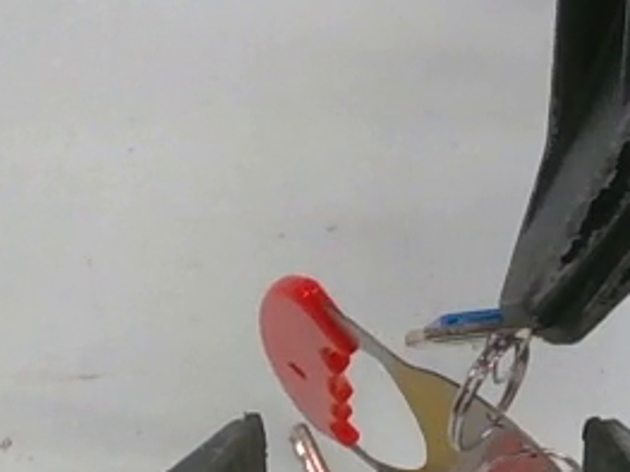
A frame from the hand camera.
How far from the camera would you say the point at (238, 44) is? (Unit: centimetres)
42.1
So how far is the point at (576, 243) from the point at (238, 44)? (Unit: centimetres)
31.5
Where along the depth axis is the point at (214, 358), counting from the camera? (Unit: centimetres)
35.9
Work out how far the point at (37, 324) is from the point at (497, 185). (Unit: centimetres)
19.0
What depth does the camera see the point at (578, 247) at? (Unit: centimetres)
12.5
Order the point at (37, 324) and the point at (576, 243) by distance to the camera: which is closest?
point at (576, 243)
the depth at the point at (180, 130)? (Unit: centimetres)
40.2
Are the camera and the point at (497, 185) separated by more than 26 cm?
Yes.
